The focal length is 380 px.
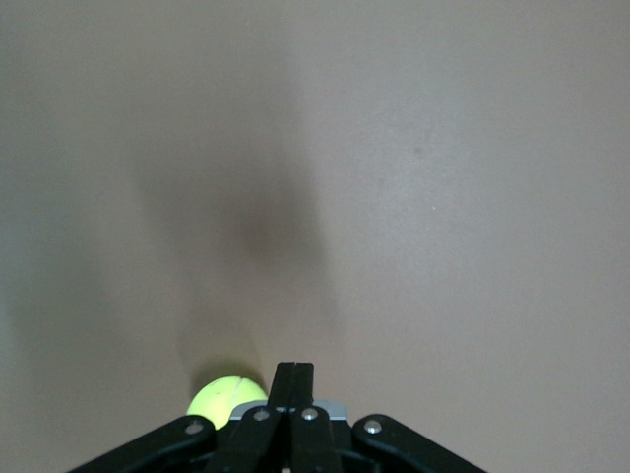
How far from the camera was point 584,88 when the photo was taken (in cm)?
26.9

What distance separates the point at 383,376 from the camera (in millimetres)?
318

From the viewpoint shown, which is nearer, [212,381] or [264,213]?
[264,213]

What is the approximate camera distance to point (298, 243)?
30.1 centimetres

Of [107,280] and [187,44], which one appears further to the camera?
[107,280]

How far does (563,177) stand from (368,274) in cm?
16.2

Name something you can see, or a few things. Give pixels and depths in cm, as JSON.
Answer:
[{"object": "tennis ball", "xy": [224, 399], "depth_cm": 29.4}]

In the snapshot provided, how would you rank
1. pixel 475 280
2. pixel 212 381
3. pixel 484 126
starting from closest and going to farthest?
1. pixel 484 126
2. pixel 475 280
3. pixel 212 381

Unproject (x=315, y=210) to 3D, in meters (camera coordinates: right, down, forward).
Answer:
(-0.002, -0.023, 0.296)

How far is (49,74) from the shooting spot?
0.287m

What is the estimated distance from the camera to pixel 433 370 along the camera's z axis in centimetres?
31.5

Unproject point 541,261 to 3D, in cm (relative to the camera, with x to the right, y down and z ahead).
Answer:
(17.4, 1.6, 29.4)

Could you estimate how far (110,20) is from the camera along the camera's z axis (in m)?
0.278

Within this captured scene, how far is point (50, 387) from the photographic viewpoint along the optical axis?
335 millimetres

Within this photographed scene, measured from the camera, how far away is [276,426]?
0.371ft

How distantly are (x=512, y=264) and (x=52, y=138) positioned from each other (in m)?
0.373

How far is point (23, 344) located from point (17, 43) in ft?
0.797

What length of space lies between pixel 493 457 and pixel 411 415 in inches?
3.22
